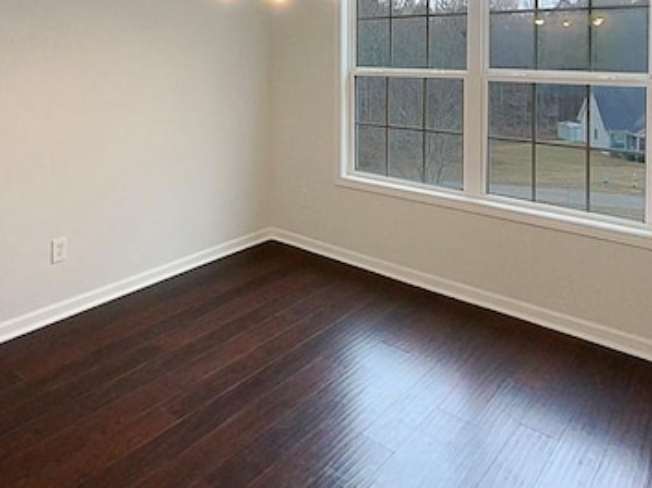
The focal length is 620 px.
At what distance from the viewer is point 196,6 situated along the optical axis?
396cm

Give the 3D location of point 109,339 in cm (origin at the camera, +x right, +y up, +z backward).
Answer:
(-117, -51, -328)

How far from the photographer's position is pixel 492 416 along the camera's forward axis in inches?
110

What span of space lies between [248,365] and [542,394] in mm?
1348

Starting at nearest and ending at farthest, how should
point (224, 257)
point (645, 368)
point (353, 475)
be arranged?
point (353, 475), point (645, 368), point (224, 257)

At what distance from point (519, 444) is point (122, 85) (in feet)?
9.19

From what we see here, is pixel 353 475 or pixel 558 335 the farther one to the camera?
pixel 558 335

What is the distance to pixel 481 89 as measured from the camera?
12.5ft

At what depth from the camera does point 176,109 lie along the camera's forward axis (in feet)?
13.1

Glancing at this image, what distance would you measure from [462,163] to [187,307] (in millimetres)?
1920

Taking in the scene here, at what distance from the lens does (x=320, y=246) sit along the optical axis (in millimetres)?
4730

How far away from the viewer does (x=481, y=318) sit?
3.76 m

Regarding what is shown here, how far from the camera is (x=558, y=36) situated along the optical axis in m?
3.50

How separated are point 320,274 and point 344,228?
1.37 feet

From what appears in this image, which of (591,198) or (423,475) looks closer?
(423,475)

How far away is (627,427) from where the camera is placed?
278cm

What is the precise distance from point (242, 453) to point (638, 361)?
6.79 ft

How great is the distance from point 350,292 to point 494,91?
1.51 m

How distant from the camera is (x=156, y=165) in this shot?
155 inches

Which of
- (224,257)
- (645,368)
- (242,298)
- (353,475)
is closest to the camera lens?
(353,475)

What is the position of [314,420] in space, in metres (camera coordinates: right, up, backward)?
(-0.06, -0.73, -2.69)

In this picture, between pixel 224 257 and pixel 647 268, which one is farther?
pixel 224 257

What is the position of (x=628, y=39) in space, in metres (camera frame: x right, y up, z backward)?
(1.50, 1.04, -3.26)
